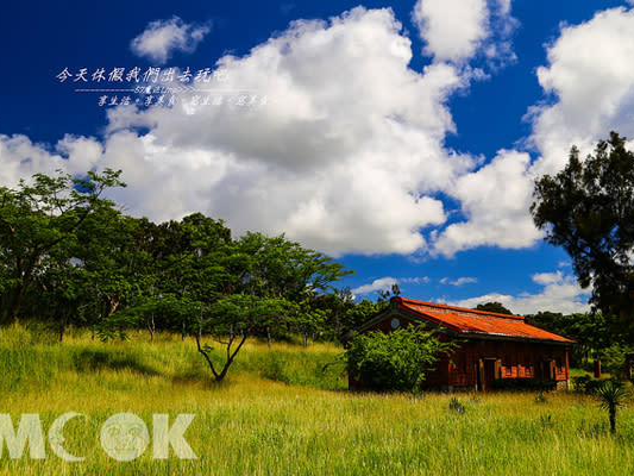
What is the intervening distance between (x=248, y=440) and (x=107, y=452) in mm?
2452

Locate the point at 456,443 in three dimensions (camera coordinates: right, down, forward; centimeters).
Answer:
(273, 403, 849)

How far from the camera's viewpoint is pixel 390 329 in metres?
23.8

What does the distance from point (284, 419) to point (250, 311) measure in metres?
10.2

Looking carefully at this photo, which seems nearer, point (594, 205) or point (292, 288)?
point (594, 205)

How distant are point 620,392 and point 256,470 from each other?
901cm

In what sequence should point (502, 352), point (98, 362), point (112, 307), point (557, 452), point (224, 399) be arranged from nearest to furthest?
point (557, 452) < point (224, 399) < point (98, 362) < point (502, 352) < point (112, 307)

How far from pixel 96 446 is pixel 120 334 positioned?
52.9 ft

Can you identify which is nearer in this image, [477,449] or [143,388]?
[477,449]

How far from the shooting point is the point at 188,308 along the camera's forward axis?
2117cm

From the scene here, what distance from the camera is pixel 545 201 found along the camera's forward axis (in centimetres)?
2359

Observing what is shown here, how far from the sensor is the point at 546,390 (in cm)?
2255

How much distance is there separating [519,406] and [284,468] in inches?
417

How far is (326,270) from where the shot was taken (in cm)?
3309

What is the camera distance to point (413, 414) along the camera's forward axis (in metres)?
12.2

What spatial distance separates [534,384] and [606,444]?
15503mm

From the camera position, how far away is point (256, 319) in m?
22.7

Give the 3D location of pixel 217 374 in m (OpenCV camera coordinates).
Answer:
(-5.16, 7.05, 22.73)

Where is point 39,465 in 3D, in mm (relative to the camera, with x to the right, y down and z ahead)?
(-4252, 3501, 6828)

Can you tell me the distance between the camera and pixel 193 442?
8548 millimetres

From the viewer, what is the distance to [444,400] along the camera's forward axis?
1616 cm

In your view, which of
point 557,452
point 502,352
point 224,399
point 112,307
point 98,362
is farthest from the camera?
point 112,307

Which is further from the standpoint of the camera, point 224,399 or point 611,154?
point 611,154
